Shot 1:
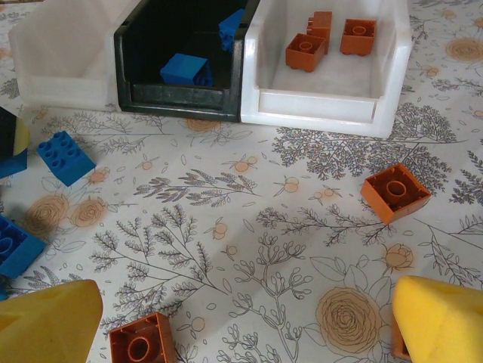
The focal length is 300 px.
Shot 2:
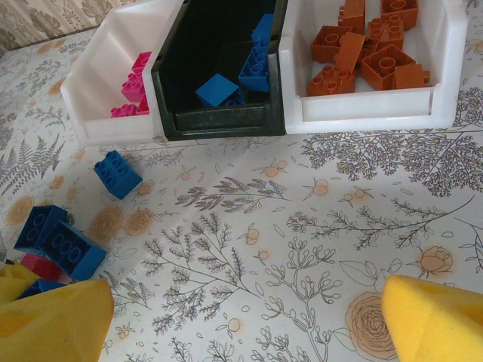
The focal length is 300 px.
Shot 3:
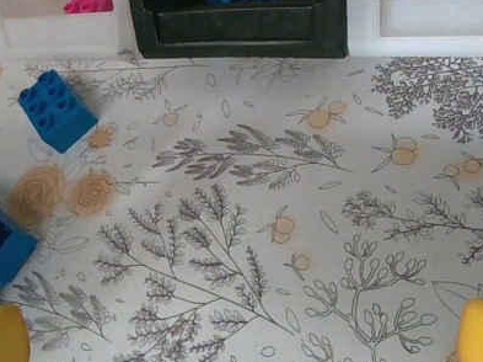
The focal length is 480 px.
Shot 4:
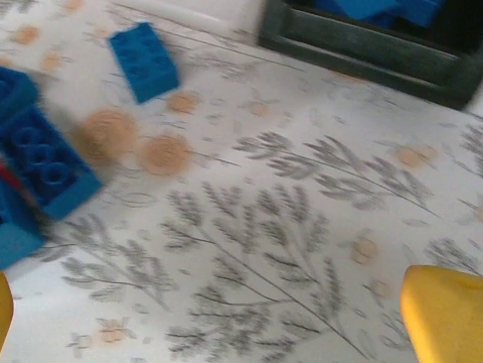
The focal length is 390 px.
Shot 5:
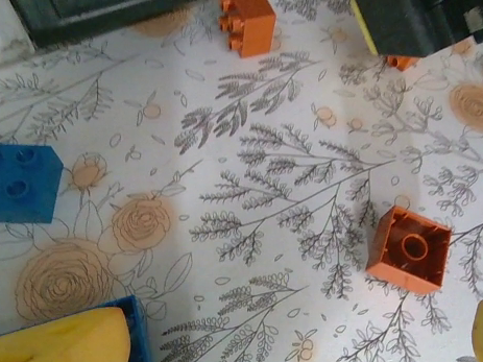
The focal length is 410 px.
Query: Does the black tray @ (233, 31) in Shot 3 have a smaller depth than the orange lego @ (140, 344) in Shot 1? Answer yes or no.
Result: No.
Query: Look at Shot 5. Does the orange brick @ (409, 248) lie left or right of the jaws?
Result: Right.
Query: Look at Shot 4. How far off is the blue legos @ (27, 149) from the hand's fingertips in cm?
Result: ~16 centimeters.
